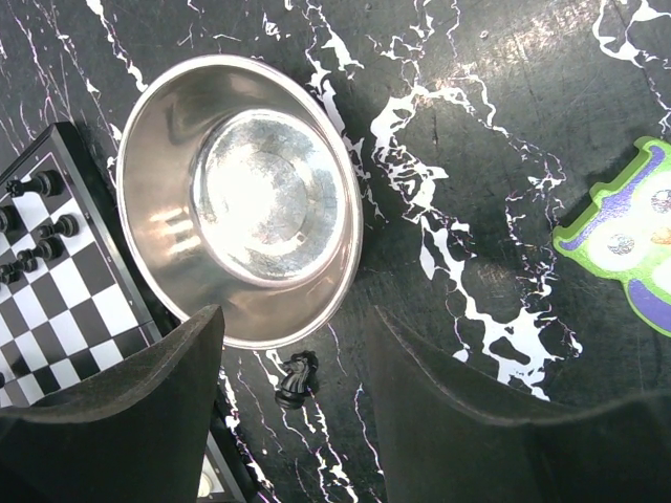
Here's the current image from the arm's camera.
If we want the gripper farther from the round shiny steel bowl located at (x=240, y=210), do we nudge it right or left? Return JSON. -> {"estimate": "right"}
Give the horizontal direction the green owl toy has to move in to be centred in the image. Return JSON. -> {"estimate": "left"}
Moving the green owl toy horizontally to reach the pawn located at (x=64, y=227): right or left? Return JSON. -> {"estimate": "left"}
Does a forward translation of 6.4 cm leave the gripper's fingertips short of the point level with the round shiny steel bowl located at (x=240, y=210)? Return JSON. -> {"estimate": true}
